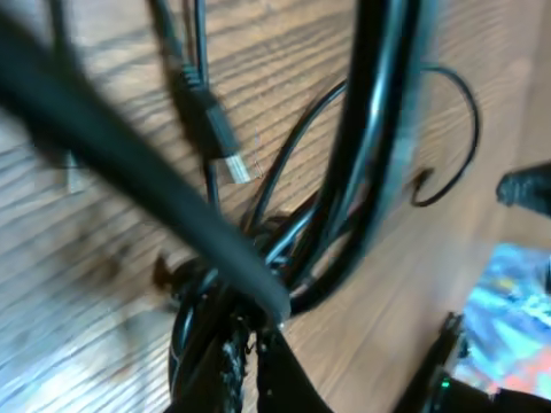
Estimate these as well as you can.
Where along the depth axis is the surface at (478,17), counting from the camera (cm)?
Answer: 42.2 centimeters
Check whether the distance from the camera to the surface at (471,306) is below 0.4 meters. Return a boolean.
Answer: false
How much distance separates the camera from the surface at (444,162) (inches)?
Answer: 17.1 inches
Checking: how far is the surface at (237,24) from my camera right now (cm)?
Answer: 15.7 centimeters
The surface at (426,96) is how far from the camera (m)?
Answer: 0.350 meters
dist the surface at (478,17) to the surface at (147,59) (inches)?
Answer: 16.9 inches
